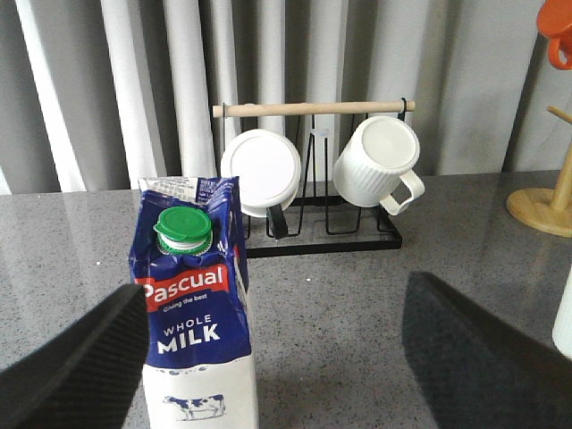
1. Looking at this photo, is the green cap near (183, 231) or the spot at pixel (385, 190) farther from where the picture was taken?
the spot at pixel (385, 190)
2. Looking at this photo, is the spot at pixel (256, 306) or the spot at pixel (89, 328) farther from where the picture was taken?
the spot at pixel (256, 306)
3. Looking at this photo, is the spot at pixel (408, 267) or the spot at pixel (509, 214) farther from where the picture was taken?
the spot at pixel (509, 214)
4. Kindly provide the distance between the spot at pixel (385, 190) and the green cap near (183, 231).
approximately 321 mm
5. What's the as-the-crow-flies distance from the spot at pixel (256, 306) to the spot at pixel (509, 214)?
approximately 414 mm
6. How far apart are the spot at pixel (408, 267) and the spot at pixel (89, 328) in real space, point to point?
approximately 483 mm
